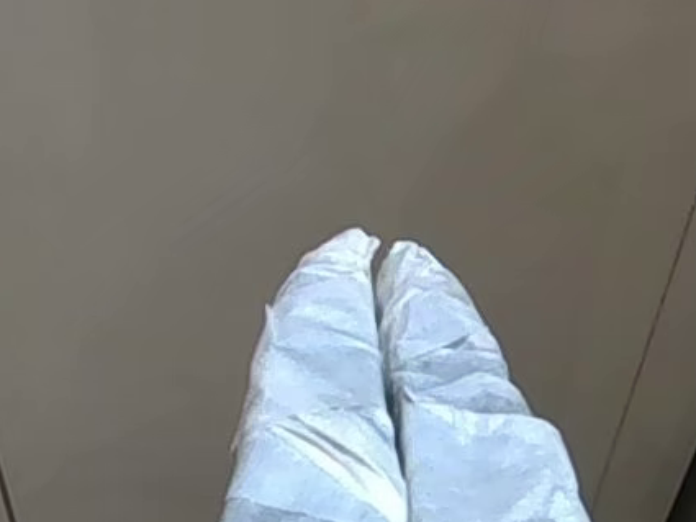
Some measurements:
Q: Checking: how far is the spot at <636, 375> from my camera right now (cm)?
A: ~75.6 centimetres
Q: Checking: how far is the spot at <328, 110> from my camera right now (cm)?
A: ~58.2 centimetres
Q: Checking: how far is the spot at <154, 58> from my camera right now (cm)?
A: ~54.7 centimetres
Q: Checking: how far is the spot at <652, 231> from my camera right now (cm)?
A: ~67.0 centimetres
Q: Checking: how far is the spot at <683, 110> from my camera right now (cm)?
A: ~61.5 centimetres
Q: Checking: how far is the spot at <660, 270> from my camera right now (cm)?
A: ~69.4 centimetres
